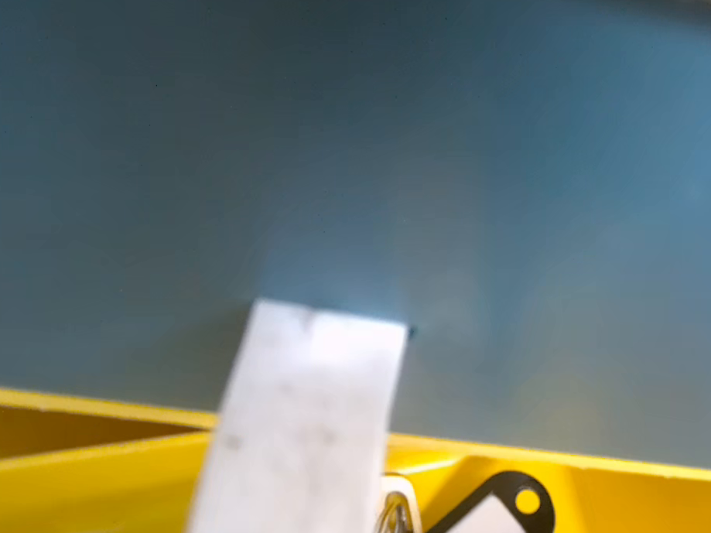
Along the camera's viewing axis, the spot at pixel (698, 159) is 4.0 centimeters out.
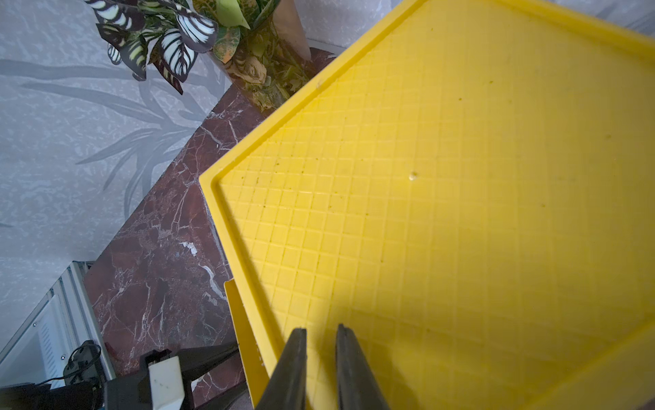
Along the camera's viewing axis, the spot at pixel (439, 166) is 11.6 centimeters out.
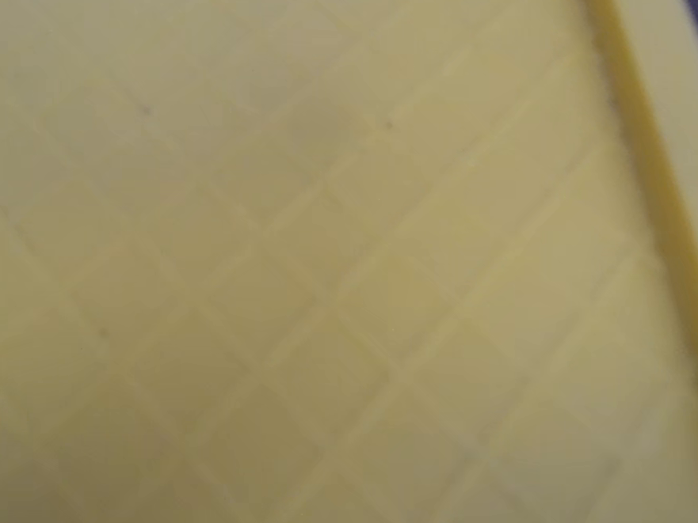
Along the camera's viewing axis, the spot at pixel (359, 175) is 6.5 centimeters out.
